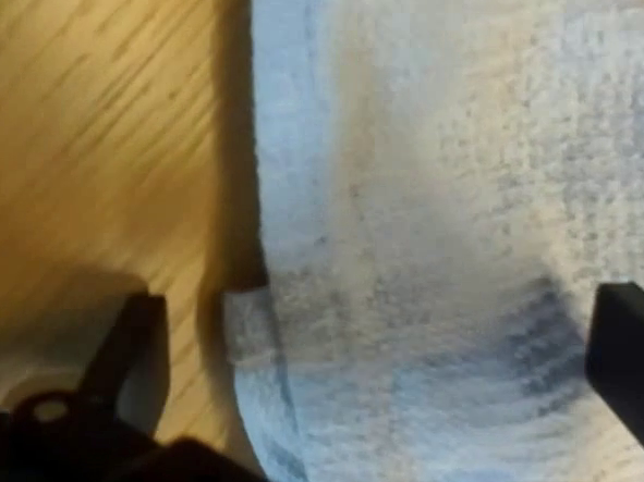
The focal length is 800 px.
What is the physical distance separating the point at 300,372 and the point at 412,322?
0.025 metres

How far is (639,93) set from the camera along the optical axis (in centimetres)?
16.9

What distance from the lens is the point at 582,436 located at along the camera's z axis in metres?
0.173

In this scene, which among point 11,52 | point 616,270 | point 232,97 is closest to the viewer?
point 11,52

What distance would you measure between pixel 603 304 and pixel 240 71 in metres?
0.083

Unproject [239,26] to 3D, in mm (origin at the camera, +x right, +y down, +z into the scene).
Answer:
(-15, -40, 147)

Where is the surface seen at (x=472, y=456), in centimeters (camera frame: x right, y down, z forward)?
(3.0, 4.4, 16.9)

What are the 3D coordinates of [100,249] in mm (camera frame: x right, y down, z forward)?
(-40, 2, 142)

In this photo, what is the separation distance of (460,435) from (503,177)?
53mm

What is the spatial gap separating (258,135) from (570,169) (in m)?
0.065

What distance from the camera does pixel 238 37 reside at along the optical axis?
14.8 cm

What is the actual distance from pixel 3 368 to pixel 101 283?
2.3 cm

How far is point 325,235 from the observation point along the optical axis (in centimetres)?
15.7

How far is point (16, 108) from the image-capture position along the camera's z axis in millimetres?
127

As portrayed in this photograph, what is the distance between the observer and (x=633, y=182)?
170 millimetres

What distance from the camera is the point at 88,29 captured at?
5.14 inches

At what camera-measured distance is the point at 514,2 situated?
0.163 meters

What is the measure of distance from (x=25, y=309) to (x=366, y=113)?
74 millimetres

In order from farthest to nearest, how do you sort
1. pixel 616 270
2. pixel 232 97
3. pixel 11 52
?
pixel 616 270 > pixel 232 97 > pixel 11 52

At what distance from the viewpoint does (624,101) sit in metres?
0.169

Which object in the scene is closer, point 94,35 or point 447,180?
point 94,35

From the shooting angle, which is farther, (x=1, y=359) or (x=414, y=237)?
(x=414, y=237)
